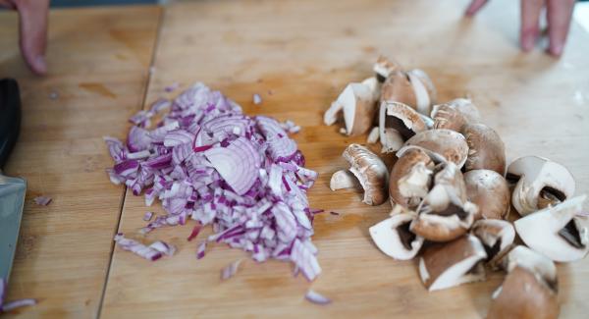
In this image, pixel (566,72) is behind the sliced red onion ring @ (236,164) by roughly 0.157 m.
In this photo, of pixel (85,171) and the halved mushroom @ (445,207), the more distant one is pixel (85,171).
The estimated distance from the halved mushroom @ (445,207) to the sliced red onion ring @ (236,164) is 0.153 m.
